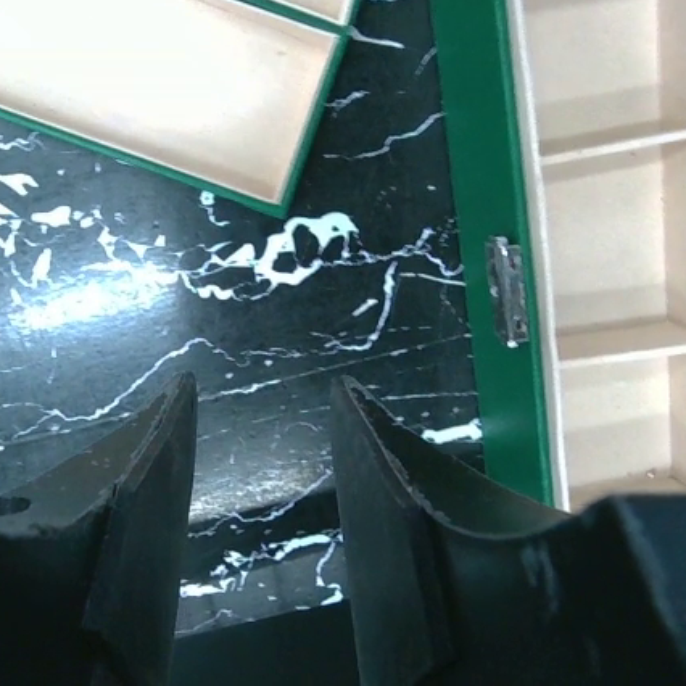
pointing line of jaws within 0.05 metres of the metal latch
a: Yes
b: No
b
you're the gripper. is the tan compartmented tray @ x=7, y=13 less than 0.08 metres from your fingertips?
a: No
b: Yes
a
Camera distance of the metal latch?
a: 0.20 metres
b: 0.11 metres
a
